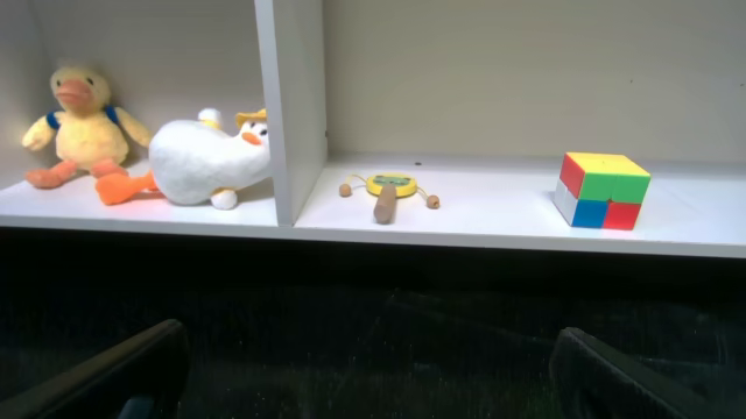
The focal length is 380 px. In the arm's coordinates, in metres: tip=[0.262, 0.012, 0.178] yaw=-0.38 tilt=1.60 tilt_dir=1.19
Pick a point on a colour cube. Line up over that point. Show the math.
Colour cube: pixel (602, 185)
Going straight down, the gripper lands: below the image
Error right in the image ≈ 0.177 m
Error up in the image ≈ 0.203 m
Image right, in the arm's axes = (cos(yaw), sin(yaw)) = (cos(-0.38), sin(-0.38)) = (0.929, -0.371)
Image up, in the arm's axes = (-sin(yaw), cos(yaw)) = (0.371, 0.929)
Move = error right · image right + error up · image up = 0.177 · (0.929, -0.371) + 0.203 · (0.371, 0.929) = (0.240, 0.123) m
Goal = tip + move = (0.262, 0.012) + (0.240, 0.123) = (0.502, 0.135) m
Distance to move = √(0.240² + 0.123²) = 0.270 m
Lined up already (within 0.02 m)? 0.270 ≥ 0.02, so no
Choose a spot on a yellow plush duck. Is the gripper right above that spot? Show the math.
Yellow plush duck: pixel (86, 126)
Going straight down, the gripper lands: below the image
Error right in the image ≈ -0.300 m
Error up in the image ≈ 0.312 m
Image right, in the arm's axes = (cos(yaw), sin(yaw)) = (cos(-0.38), sin(-0.38)) = (0.929, -0.371)
Image up, in the arm's axes = (-sin(yaw), cos(yaw)) = (0.371, 0.929)
Move = error right · image right + error up · image up = -0.300 · (0.929, -0.371) + 0.312 · (0.371, 0.929) = (-0.163, 0.401) m
Goal = tip + move = (0.262, 0.012) + (-0.163, 0.401) = (0.099, 0.413) m
Distance to move = √((-0.163)² + 0.401²) = 0.433 m
Lined up (within 0.02 m)? 0.433 ≥ 0.02, so no
